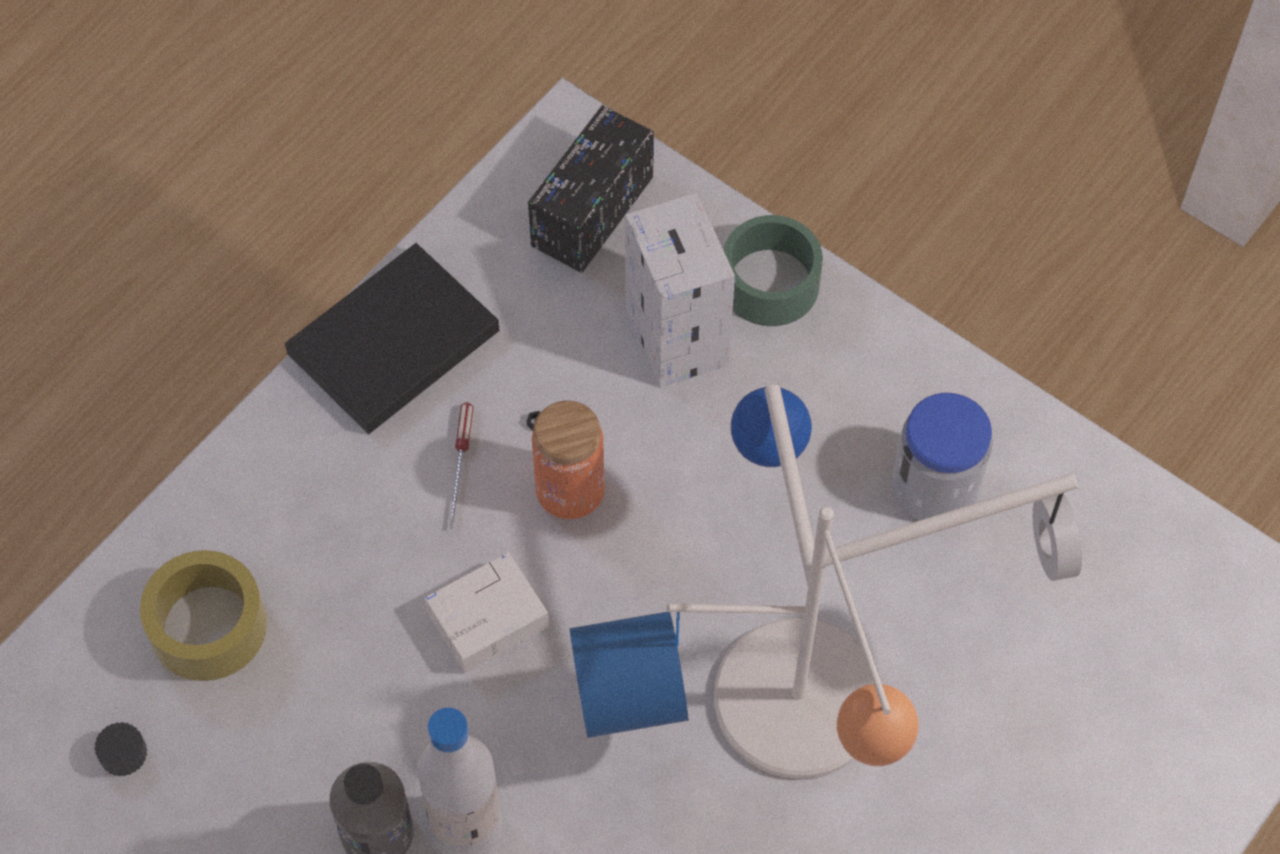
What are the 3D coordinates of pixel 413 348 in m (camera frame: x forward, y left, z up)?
(2.247, 0.208, 0.072)

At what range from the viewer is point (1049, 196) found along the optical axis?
10.819 ft

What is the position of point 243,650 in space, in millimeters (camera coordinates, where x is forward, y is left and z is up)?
(2098, 340, -191)

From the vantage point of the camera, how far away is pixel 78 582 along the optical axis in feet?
7.084

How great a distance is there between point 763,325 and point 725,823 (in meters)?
0.487

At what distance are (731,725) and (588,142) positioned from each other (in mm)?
573

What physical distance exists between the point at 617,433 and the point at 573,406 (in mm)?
130

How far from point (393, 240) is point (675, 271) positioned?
3.933 feet

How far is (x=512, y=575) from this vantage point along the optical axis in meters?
2.128

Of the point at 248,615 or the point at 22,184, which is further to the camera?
the point at 22,184

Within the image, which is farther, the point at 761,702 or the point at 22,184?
the point at 22,184

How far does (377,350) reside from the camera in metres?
2.246

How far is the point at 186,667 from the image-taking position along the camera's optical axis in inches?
82.33

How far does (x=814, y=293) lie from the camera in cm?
227.3

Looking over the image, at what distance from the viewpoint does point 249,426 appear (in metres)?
2.233

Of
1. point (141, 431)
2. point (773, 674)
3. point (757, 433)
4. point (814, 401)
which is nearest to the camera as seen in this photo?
point (757, 433)

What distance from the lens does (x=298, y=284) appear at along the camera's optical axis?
127.21 inches
